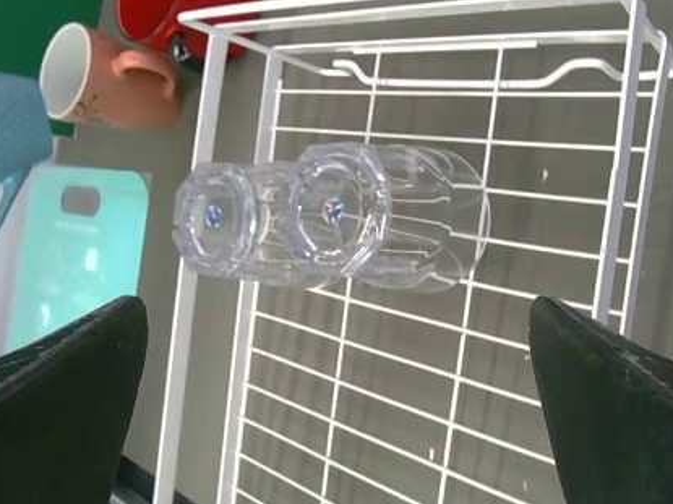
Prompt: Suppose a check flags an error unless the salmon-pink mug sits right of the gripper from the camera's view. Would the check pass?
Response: No.

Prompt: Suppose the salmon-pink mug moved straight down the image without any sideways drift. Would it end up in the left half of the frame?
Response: Yes.

